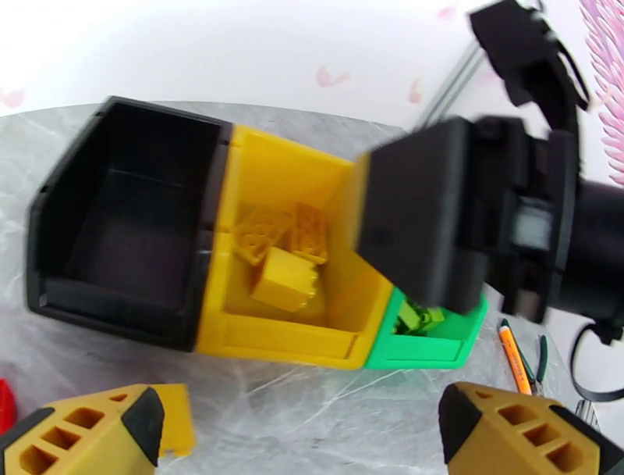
> Placing ten identical items end to end, which would make the shorter row: ten of the black bin @ column 124, row 210 or the yellow lego @ column 287, row 277?
A. the yellow lego
B. the black bin
A. the yellow lego
> Comparing the black bin @ column 124, row 210 with the yellow lego @ column 287, row 277, is it an error to call the black bin @ column 124, row 210 the larger one?
A. no
B. yes
A. no
